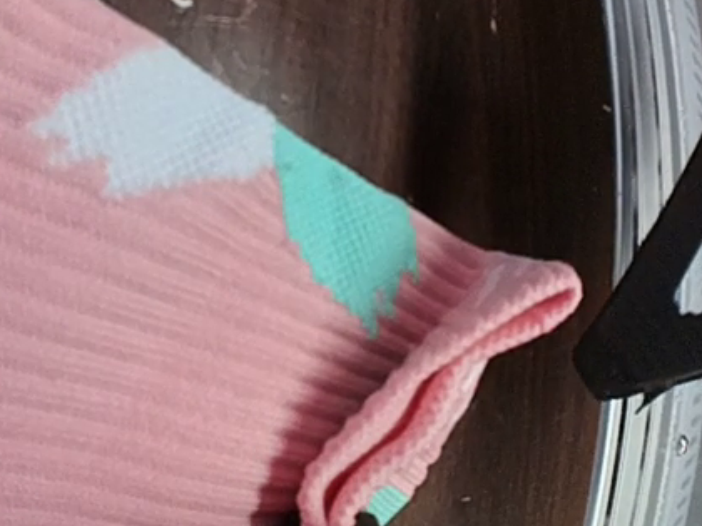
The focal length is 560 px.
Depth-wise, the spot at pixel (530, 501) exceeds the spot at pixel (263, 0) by 58 mm.
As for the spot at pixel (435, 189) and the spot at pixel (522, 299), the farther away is the spot at pixel (435, 189).
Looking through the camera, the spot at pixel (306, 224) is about 86 mm away.
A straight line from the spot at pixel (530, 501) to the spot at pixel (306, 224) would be 116 mm long.
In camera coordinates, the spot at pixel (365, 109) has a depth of 107 mm.
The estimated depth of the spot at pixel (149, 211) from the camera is 70 mm.
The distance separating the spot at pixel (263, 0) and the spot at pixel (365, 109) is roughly 29 mm.
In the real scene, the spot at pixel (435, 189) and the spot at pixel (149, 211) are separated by 68 mm, point to point.
